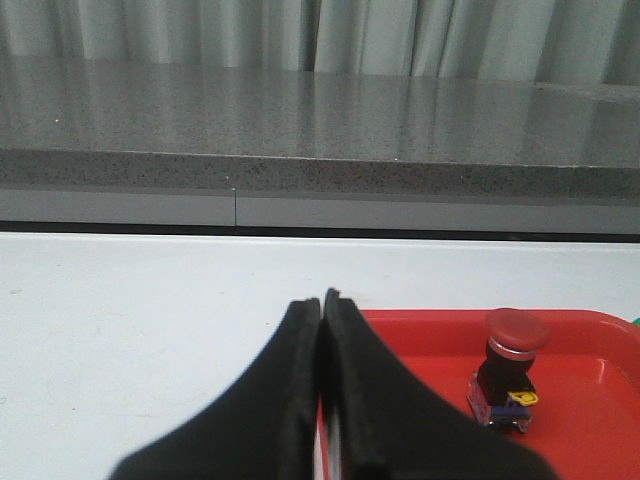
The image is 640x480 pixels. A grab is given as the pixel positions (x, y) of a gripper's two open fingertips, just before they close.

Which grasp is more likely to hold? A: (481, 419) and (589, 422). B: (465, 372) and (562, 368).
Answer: B

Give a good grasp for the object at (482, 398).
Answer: [[459, 348], [559, 383]]

